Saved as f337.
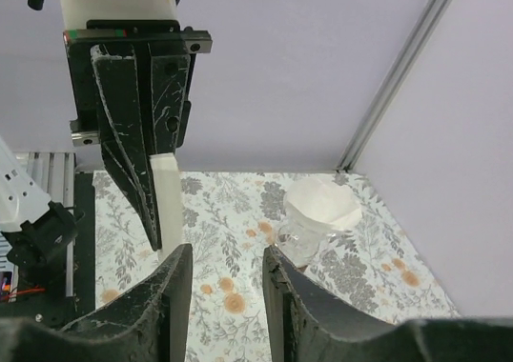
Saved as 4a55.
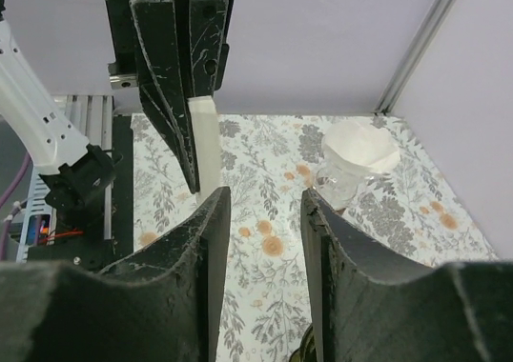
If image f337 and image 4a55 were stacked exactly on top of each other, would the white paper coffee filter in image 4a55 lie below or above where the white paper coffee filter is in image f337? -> above
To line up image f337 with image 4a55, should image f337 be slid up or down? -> up
